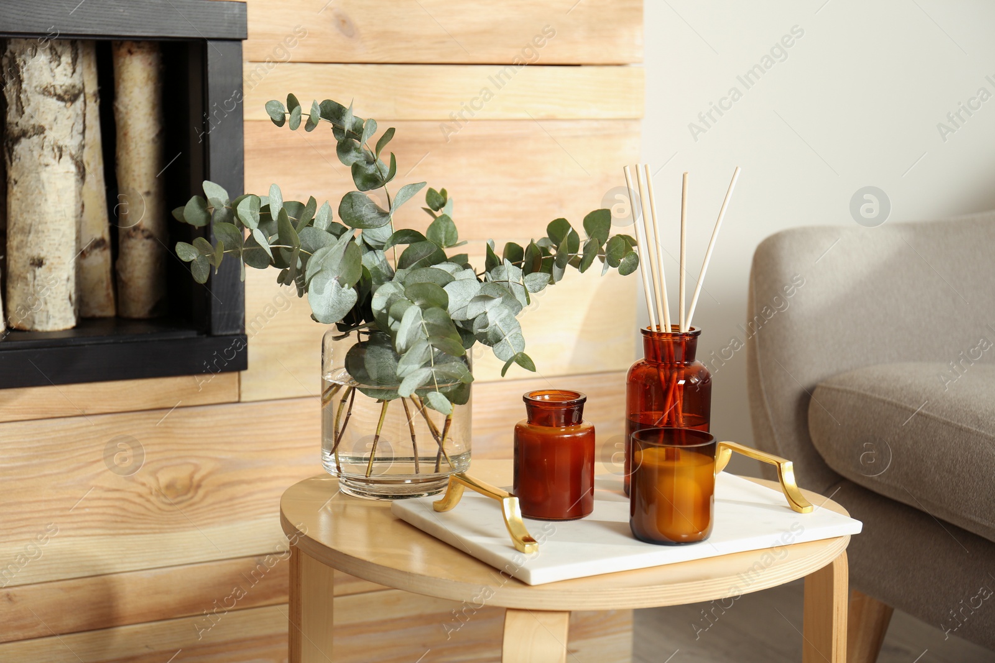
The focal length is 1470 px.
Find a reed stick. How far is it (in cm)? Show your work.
Position in the image: (659, 251)
Edge pixels: (647, 164), (669, 333)
Size in the image = sqrt((669 - 647)^2 + (333 - 164)^2) = 170 px
Actual size ≈ 14.3 cm
Depth = focal length * actual size / size in the image = 1470 * 14.3 / 170 = 123.7 cm
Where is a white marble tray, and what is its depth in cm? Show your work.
Position in the image: (614, 536)
Edge pixels: (399, 516), (860, 524)
Size in the image = sqrt((860 - 399)^2 + (524 - 516)^2) = 461 px
Actual size ≈ 36.4 cm
Depth = focal length * actual size / size in the image = 1470 * 36.4 / 461 = 116.1 cm
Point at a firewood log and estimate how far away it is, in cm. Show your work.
Position in the image: (140, 179)
Edge pixels: (137, 41), (142, 316)
Size in the image = sqrt((142 - 137)^2 + (316 - 41)^2) = 275 px
Actual size ≈ 28.8 cm
Depth = focal length * actual size / size in the image = 1470 * 28.8 / 275 = 153.9 cm
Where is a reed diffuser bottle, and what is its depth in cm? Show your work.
Position in the image: (666, 343)
Edge pixels: (628, 492), (649, 167)
Size in the image = sqrt((649 - 628)^2 + (492 - 167)^2) = 326 px
Actual size ≈ 27.3 cm
Depth = focal length * actual size / size in the image = 1470 * 27.3 / 326 = 123.1 cm
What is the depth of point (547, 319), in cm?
168.1
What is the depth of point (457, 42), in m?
1.585
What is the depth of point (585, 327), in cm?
170.5
